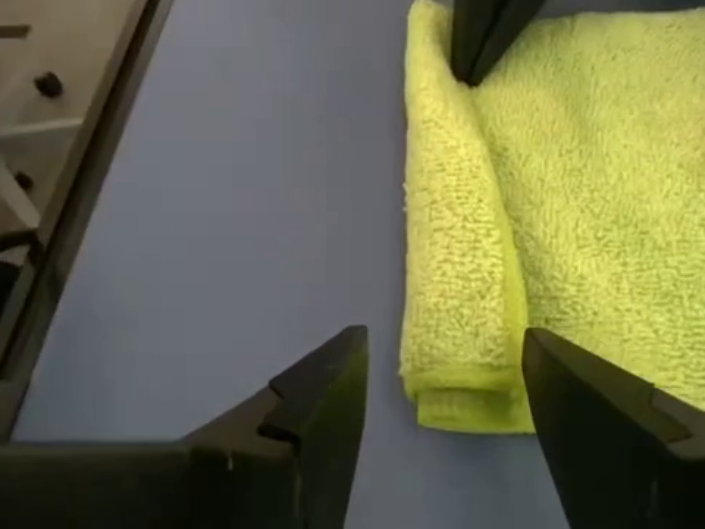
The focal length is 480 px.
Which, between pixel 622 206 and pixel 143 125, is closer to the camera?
pixel 622 206

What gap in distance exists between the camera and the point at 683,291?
5.15 inches

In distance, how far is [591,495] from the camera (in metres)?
0.07

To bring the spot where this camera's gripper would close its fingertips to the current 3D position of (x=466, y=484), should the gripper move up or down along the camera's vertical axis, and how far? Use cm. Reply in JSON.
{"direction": "down", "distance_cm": 3.9}

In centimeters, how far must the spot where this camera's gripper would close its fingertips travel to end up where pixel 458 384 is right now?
1.9

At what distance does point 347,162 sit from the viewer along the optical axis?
0.18 meters

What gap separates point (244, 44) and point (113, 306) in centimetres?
13.0

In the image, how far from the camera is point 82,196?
0.19m

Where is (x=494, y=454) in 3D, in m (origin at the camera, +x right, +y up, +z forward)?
(0.039, -0.052, 0.126)

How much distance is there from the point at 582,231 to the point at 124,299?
0.496ft

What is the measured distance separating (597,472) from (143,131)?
19.8cm

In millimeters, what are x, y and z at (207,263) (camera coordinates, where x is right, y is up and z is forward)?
(-49, 0, 167)

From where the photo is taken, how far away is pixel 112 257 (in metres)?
0.17

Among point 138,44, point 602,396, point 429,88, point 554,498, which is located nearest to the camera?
point 602,396

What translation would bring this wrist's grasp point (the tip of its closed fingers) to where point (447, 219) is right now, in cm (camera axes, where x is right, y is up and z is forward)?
(0.7, 3.2, 3.1)

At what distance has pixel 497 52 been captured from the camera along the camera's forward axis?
6.85 inches

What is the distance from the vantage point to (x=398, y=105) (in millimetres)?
192

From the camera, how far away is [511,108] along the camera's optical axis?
17.4cm

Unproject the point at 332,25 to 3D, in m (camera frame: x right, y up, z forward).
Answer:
(-0.009, 0.110, 0.220)

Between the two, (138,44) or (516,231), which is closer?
(516,231)

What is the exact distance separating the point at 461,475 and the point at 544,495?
2.2 centimetres

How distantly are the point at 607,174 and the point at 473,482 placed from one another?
0.11 metres

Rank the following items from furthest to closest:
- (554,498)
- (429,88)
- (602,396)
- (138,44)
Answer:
(138,44), (429,88), (554,498), (602,396)

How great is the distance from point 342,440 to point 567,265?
95 mm

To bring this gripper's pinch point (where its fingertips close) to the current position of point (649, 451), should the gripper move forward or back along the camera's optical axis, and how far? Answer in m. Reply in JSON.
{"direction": "back", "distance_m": 0.051}

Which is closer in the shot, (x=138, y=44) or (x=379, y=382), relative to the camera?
(x=379, y=382)

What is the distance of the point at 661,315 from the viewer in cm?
12.9
